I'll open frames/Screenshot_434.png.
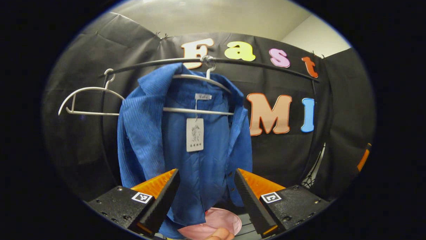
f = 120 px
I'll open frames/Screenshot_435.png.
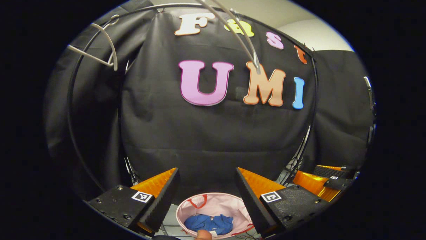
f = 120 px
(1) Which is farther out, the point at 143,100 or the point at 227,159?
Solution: The point at 227,159.
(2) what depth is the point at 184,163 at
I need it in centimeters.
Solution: Roughly 61.9cm.
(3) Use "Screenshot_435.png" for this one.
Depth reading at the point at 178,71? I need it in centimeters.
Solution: Roughly 53.7cm.
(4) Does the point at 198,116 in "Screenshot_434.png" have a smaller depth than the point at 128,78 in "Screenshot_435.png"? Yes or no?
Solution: Yes.
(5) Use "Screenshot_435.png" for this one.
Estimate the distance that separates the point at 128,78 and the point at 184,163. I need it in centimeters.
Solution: Roughly 66.1cm.
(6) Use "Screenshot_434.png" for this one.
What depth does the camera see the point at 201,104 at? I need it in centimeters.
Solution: Roughly 27.4cm.
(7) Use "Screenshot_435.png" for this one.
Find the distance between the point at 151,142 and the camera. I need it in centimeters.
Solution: Roughly 56.1cm.
